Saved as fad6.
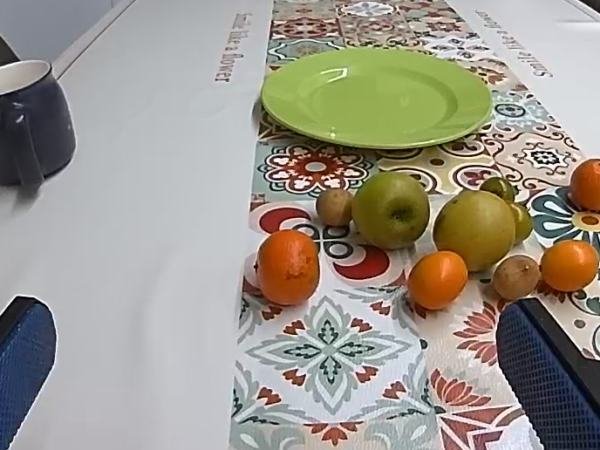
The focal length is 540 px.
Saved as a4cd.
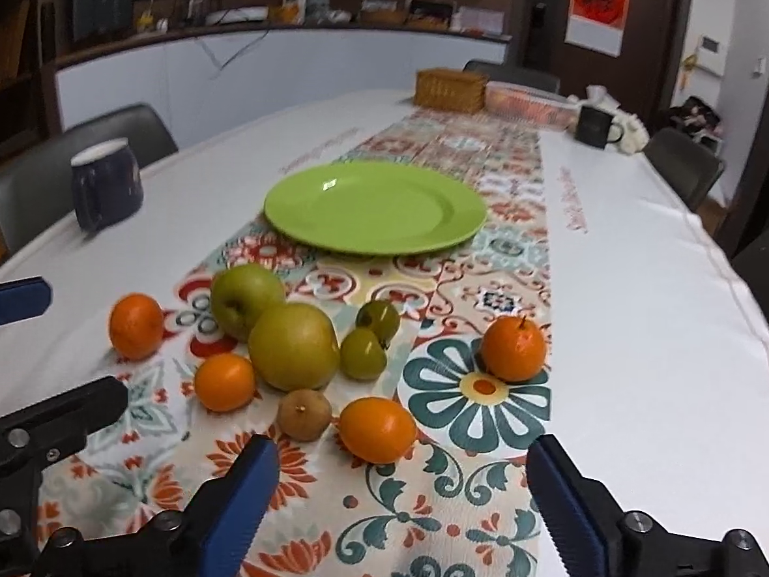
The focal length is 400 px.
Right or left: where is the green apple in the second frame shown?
left
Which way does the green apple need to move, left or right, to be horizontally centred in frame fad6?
left
